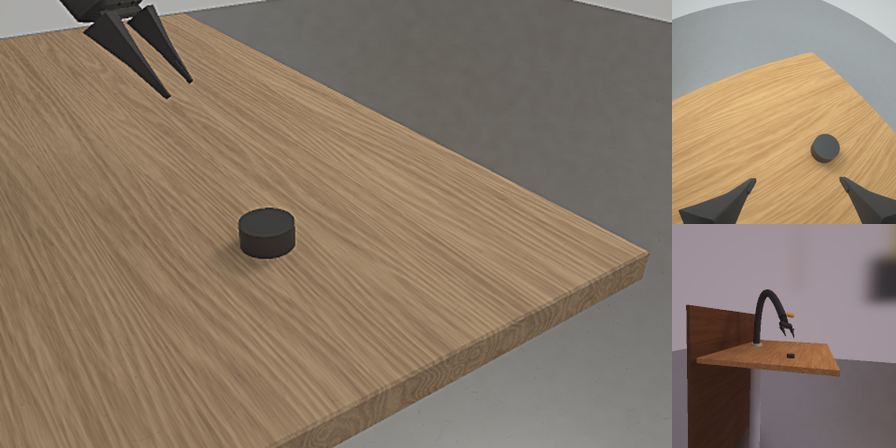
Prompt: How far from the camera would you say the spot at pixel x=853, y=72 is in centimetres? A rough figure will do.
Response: 194cm

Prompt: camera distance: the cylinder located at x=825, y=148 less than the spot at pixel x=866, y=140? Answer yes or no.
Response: yes

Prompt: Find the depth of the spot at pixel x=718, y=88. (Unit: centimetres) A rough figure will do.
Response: 32cm

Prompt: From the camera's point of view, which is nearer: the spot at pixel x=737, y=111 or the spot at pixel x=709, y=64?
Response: the spot at pixel x=737, y=111

